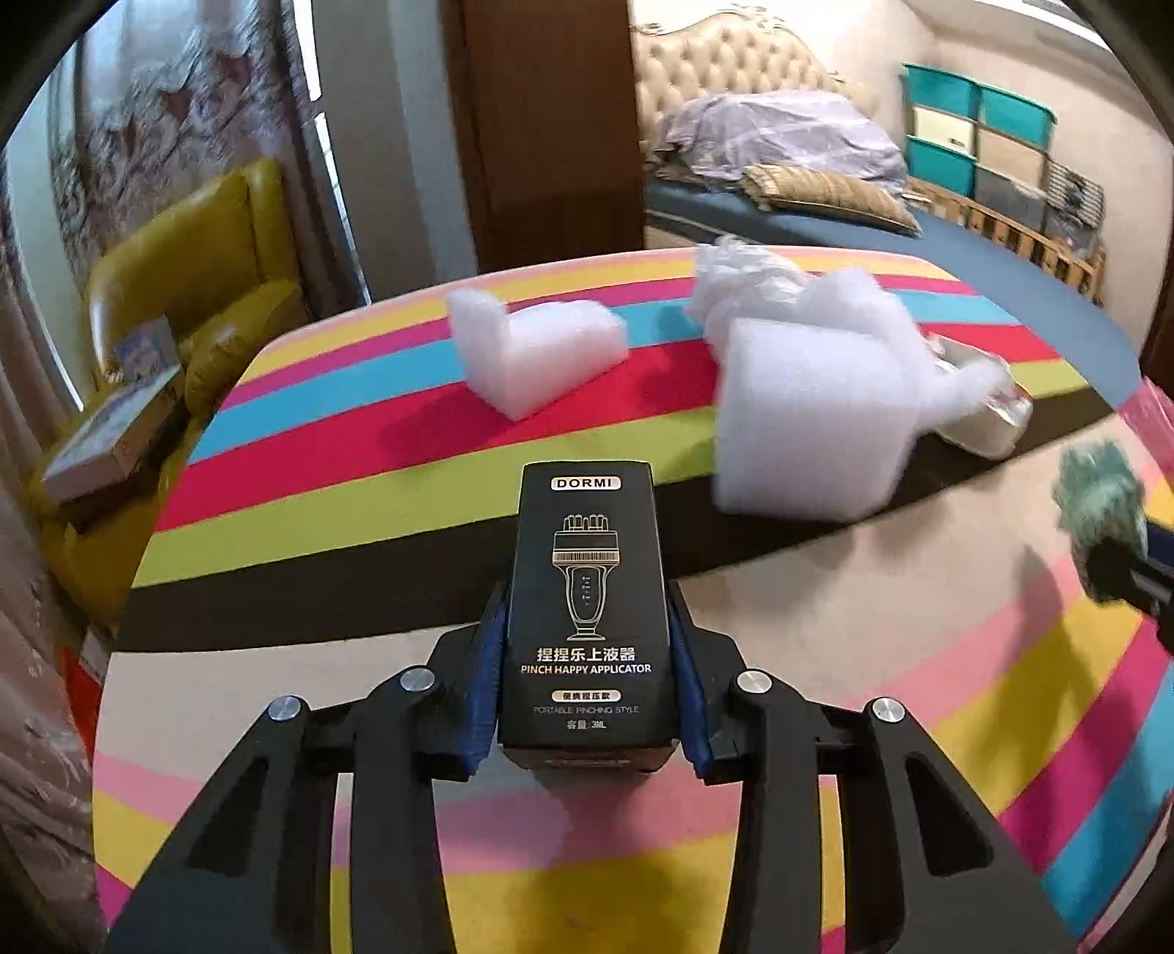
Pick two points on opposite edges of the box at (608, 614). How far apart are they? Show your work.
Physical size ≈ 3.7 cm
Edges: (508, 613), (667, 616)
Size in the image = √((667 − 508)² + (616 − 613)²) = 159 px
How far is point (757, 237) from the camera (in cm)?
113.0
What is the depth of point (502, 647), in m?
0.097
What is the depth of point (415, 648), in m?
0.140
